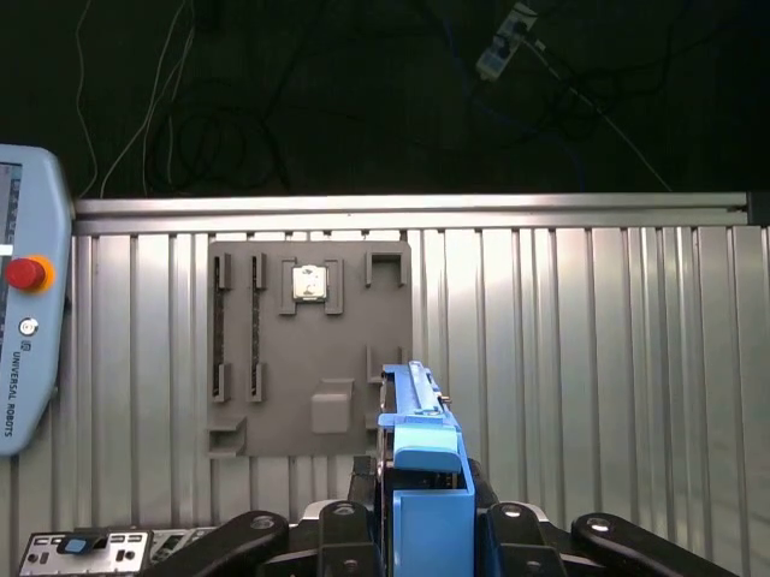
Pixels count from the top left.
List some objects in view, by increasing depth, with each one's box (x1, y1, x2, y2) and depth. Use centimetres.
- gray control box: [18, 530, 153, 577]; 34.8 cm
- small silver square component: [292, 266, 327, 302]; 47.4 cm
- gray control box: [208, 242, 411, 457]; 48.2 cm
- white power strip: [476, 2, 538, 82]; 138.3 cm

